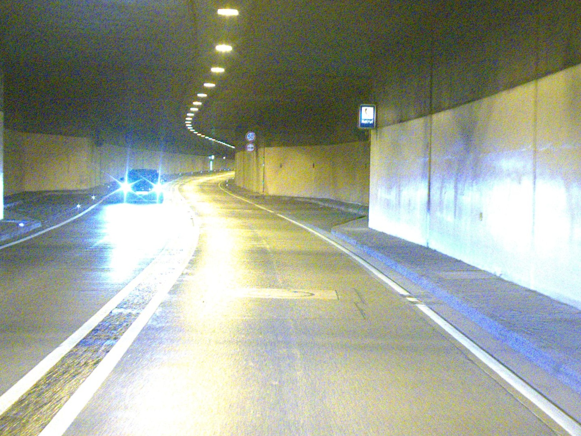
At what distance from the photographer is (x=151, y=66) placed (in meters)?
48.0

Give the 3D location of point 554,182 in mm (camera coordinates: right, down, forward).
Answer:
(3161, -423, 16249)

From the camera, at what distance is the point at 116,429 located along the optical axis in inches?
321

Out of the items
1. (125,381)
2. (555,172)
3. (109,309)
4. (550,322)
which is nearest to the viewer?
(125,381)

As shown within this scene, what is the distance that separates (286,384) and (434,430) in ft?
6.37

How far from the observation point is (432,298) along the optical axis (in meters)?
16.8

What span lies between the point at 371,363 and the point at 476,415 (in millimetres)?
2315

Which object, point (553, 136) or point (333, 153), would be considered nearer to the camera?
point (553, 136)

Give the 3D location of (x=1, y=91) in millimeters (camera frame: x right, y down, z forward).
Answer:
(-7000, -3043, 33200)

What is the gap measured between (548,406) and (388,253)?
54.7ft

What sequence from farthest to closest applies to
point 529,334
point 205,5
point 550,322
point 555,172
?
point 205,5
point 555,172
point 550,322
point 529,334

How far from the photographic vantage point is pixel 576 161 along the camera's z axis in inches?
595

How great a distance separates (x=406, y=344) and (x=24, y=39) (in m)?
28.3

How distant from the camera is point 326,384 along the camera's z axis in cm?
988

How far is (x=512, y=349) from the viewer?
1205 centimetres

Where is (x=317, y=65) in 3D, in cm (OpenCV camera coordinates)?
(91, -502, 4528)

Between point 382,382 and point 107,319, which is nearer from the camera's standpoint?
point 382,382

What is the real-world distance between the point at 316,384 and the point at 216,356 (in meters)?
1.71

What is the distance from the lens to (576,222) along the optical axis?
15.1 meters

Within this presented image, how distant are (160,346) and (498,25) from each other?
34.0 feet

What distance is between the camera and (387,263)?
910 inches

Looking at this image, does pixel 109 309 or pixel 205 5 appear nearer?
pixel 109 309

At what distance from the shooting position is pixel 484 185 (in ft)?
70.4
